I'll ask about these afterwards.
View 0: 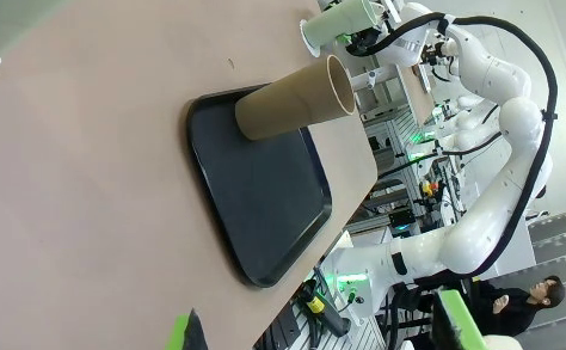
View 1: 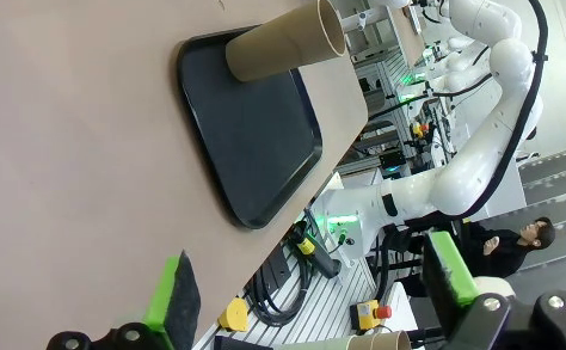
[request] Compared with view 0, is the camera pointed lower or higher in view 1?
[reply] Lower
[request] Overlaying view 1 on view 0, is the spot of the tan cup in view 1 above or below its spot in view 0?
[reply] Above
